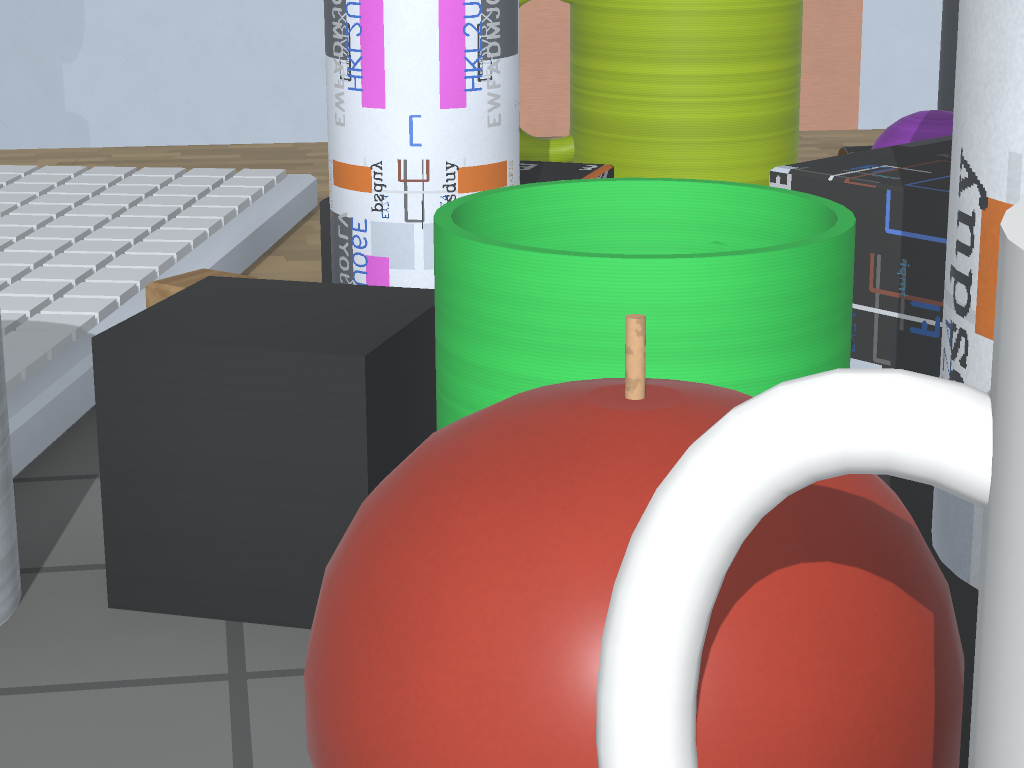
Point column 851, row 509 sits 24 centimeters from the camera.
The camera sees point column 744, row 461 at a depth of 19 centimeters.
Compared with point column 788, row 543, the block at column 252, row 438 is farther from the lens by 14 centimeters.
The distance from the camera to point column 129, row 73 is 392 centimeters.
Comparing how far point column 844, row 25 and point column 714, row 609 are from the camera, the farther is point column 844, row 25.
The actual distance between point column 714, row 609 and the block at column 252, row 438 is close to 17 centimeters.
distance from point column 788, row 543 to point column 129, row 73 is roughly 381 centimeters
